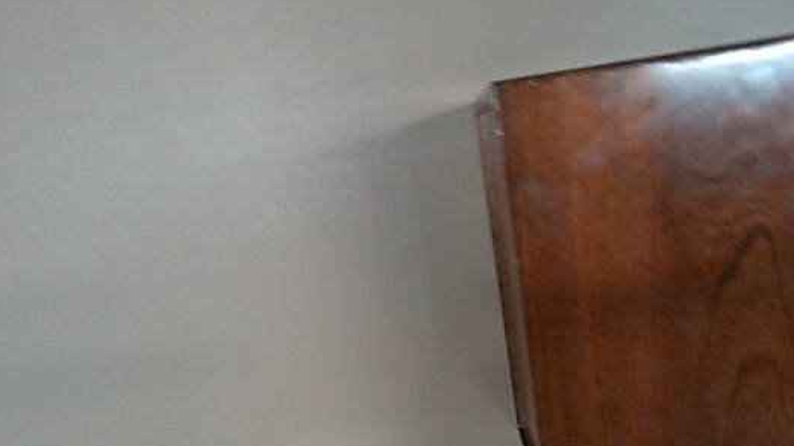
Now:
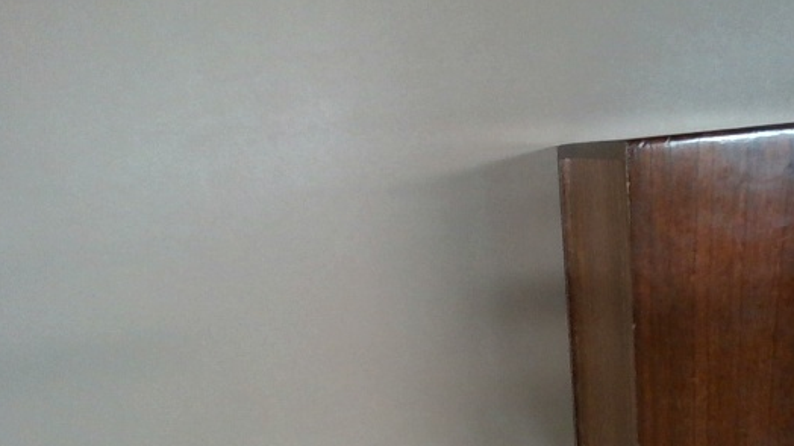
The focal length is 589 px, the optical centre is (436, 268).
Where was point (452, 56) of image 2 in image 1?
[365, 21]
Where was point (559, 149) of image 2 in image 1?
[475, 104]
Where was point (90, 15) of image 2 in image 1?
[12, 1]
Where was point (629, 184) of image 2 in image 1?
[500, 124]
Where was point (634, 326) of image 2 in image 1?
[517, 262]
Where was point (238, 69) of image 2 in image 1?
[160, 45]
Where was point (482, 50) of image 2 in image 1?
[394, 13]
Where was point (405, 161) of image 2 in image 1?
[328, 127]
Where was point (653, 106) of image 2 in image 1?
[565, 59]
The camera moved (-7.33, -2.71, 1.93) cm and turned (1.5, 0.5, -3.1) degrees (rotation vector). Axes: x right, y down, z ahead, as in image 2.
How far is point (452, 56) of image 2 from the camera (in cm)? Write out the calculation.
Match in image 1: (365, 21)
Lens distortion: small
Corrected for the turn = (365, 21) rotated by (-1.5, -0.5, 3.1) degrees = (373, 35)
Parallax in x = 373 - 452 = -79 px
Pixels from centre = 373 - 436 = -63 px
Depth = (focal length × move right - pixels from centre × move ahead) / parallax = (589 × (-7.33) - (-63) × 1.93) / (-79) = (-4317.37 - (-121.59)) / (-79) = -4195.78 / (-79) = 53.1 cm
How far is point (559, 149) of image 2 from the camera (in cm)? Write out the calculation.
Match in image 1: (475, 104)
Lens distortion: small
Corrected for the turn = (475, 104) rotated by (-1.5, -0.5, 3.1) degrees = (478, 123)
Parallax in x = 478 - 559 = -81 px
Pixels from centre = 478 - 436 = 42 px
Depth = (focal length × move right - pixels from centre × move ahead) / parallax = (589 × (-7.33) - 42 × 1.93) / (-81) = (-4317.37 - 81.06) / (-81) = -4398.43 / (-81) = 54.3 cm
